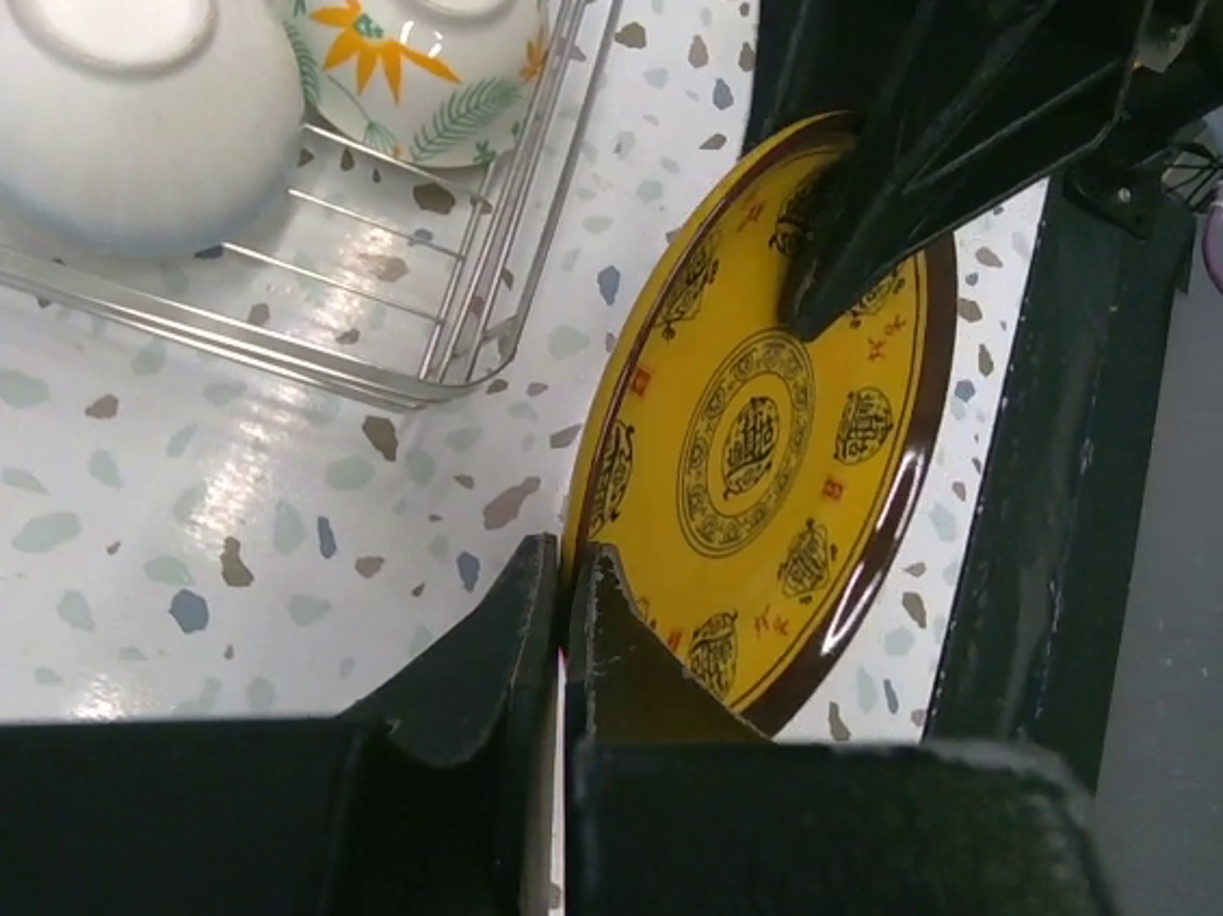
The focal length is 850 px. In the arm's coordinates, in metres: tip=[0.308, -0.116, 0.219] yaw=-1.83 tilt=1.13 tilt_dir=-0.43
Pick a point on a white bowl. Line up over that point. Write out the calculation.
White bowl: at (115, 89)
Where the gripper would land: (416, 607)
Gap right in the image ≈ -0.111 m
Gap up in the image ≈ 0.148 m
Image right, in the arm's axes = (cos(yaw), sin(yaw)) = (cos(-1.83), sin(-1.83)) = (-0.256, -0.967)
Image up, in the arm's axes = (-sin(yaw), cos(yaw)) = (0.967, -0.256)
Move = gap right · image right + gap up · image up = -0.111 · (-0.256, -0.967) + 0.148 · (0.967, -0.256) = (0.172, 0.069) m
Goal = tip + move = (0.308, -0.116) + (0.172, 0.069) = (0.480, -0.047) m
Length of the move = √(0.172² + 0.069²) = 0.185 m
Lined up to begin with (within 0.02 m)? 0.185 ≥ 0.02, so no
